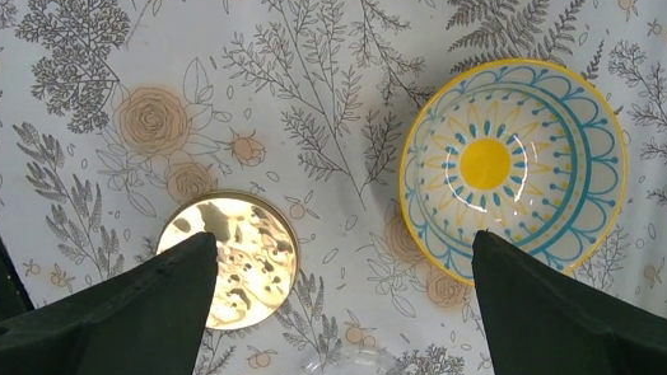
Right now, the gold tin at pixel <256, 240> is 15.3 cm from the gripper tips.
